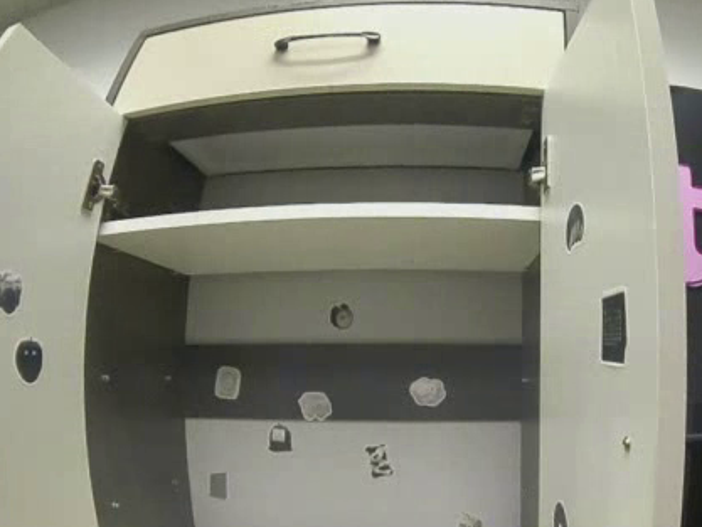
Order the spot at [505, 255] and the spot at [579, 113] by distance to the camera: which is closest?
spot at [579, 113]

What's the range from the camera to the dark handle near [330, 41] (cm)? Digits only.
56.1

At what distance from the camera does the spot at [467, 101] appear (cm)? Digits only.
55.4

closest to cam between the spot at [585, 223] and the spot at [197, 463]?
spot at [585, 223]

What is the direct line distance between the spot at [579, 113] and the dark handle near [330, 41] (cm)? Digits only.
31.5

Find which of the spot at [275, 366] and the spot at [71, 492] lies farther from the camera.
spot at [275, 366]

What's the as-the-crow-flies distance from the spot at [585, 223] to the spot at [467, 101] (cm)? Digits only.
28.0

